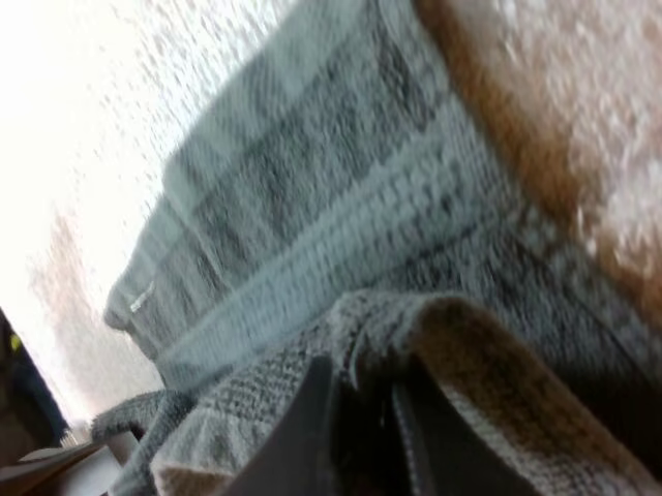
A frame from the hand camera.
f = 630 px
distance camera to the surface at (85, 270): 14.3 in
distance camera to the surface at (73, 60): 10.3 in
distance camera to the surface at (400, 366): 4.1 in
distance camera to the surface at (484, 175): 5.5 in
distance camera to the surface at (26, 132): 13.2 in
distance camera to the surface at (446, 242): 6.2 in
